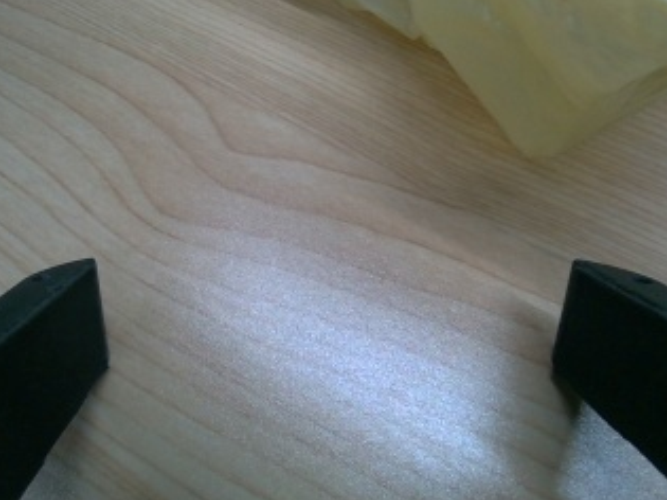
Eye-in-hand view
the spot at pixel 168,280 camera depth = 0.103 metres.
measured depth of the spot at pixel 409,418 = 0.096 metres.
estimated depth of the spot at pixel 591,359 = 0.081 metres.
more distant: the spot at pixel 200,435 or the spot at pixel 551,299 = The spot at pixel 551,299.
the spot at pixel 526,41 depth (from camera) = 0.107 metres.
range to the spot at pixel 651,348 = 0.071 metres.
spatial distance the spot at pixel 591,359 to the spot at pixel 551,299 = 0.030 metres.
